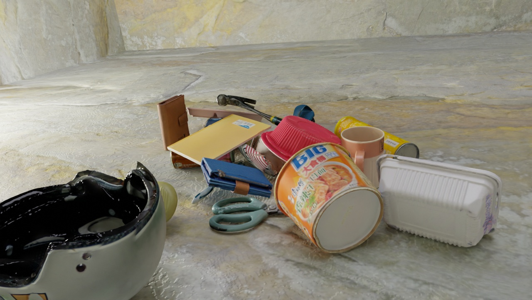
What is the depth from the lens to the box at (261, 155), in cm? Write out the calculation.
Opposite edges: (244, 144), (275, 176)
Actual size across the view ≈ 10.3 cm
Size in the image = √((275 − 244)² + (176 − 144)²) = 45 px
Focal length ≈ 380 px
Depth = focal length × actual size / size in the image = 380 × 10.3 / 45 = 87.0 cm
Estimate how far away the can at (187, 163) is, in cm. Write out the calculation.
Opposite edges: (171, 160), (234, 159)
Actual size across the view ≈ 15.2 cm
Size in the image = √((234 − 171)² + (160 − 159)²) = 63 px
Depth = focal length × actual size / size in the image = 380 × 15.2 / 63 = 91.7 cm
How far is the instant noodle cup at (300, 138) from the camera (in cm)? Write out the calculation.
Opposite edges: (261, 135), (340, 143)
Actual size across the view ≈ 17.0 cm
Size in the image = √((340 − 261)² + (143 − 135)²) = 79 px
Depth = focal length × actual size / size in the image = 380 × 17.0 / 79 = 81.8 cm
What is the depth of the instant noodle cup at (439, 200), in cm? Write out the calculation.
Opposite edges: (378, 188), (499, 210)
Actual size across the view ≈ 18.5 cm
Size in the image = √((499 − 378)² + (210 − 188)²) = 123 px
Depth = focal length × actual size / size in the image = 380 × 18.5 / 123 = 57.2 cm
